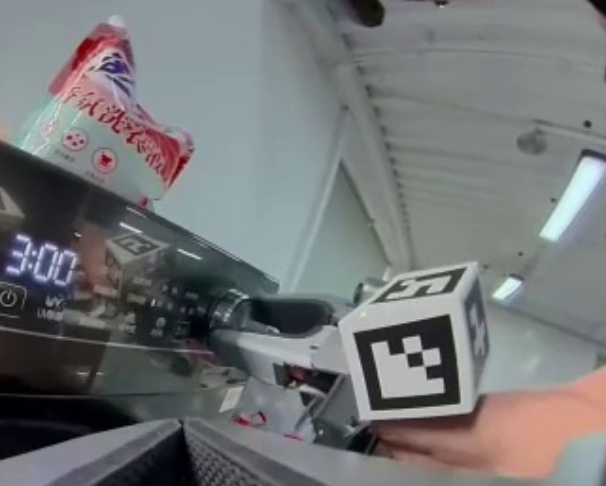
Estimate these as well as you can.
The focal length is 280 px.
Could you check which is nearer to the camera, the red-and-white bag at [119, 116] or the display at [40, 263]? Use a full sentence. Between the red-and-white bag at [119, 116] and the display at [40, 263], the one that comes first in depth is the display.
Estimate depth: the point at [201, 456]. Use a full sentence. Looking through the camera, the point at [201, 456] is about 77 millimetres away.
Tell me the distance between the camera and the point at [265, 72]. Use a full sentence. Seen from the camera, the point at [265, 72] lies at a depth of 1461 millimetres.
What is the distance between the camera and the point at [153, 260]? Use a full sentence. From the look of it, the point at [153, 260] is 176 millimetres from the camera.
